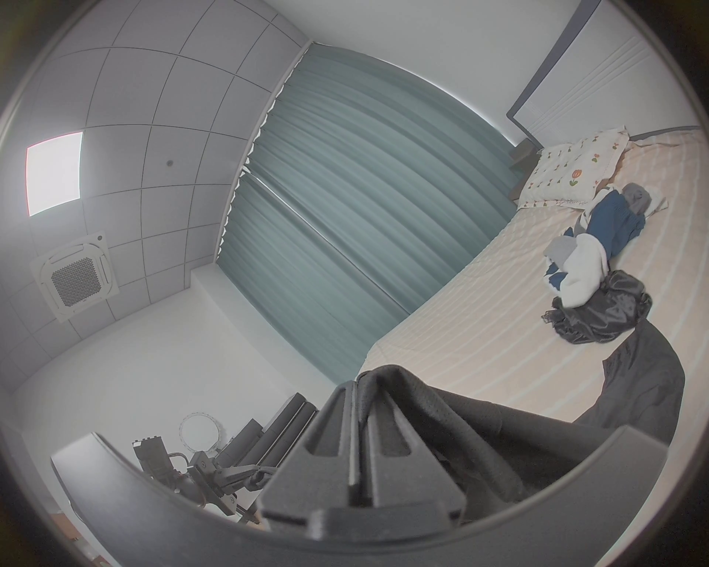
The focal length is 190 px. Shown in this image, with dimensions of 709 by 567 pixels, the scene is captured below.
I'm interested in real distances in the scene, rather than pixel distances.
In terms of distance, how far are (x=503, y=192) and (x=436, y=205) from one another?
57.2 centimetres

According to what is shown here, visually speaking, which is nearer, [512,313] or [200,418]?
[512,313]

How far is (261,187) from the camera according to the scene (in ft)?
6.434

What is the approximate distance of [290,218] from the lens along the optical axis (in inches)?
77.13

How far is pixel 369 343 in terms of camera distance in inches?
84.05

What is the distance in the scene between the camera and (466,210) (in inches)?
52.78

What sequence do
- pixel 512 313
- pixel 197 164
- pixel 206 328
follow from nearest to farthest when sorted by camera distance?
pixel 512 313, pixel 197 164, pixel 206 328

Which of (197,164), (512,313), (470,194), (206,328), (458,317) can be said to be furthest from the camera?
(206,328)

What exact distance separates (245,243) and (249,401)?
2.081 metres

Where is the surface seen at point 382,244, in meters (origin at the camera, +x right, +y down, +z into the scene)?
(0.256, -0.349, 1.705)

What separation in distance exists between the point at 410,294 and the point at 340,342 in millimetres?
1073

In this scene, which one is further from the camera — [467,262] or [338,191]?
[338,191]

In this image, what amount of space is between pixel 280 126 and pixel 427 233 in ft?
6.245

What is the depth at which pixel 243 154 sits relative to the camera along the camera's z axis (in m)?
1.847

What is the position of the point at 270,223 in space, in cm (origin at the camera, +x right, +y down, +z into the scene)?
(-97.9, -70.9, 208.6)

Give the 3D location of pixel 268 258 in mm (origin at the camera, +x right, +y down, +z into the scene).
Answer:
(-1076, -314, 2279)

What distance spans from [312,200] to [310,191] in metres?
0.094

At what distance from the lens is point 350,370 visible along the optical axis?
2.422 metres

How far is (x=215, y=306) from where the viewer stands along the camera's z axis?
7.860ft

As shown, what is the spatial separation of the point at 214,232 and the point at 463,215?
310.8 centimetres

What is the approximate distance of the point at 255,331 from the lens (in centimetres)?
249.3

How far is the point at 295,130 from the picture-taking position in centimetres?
158.9
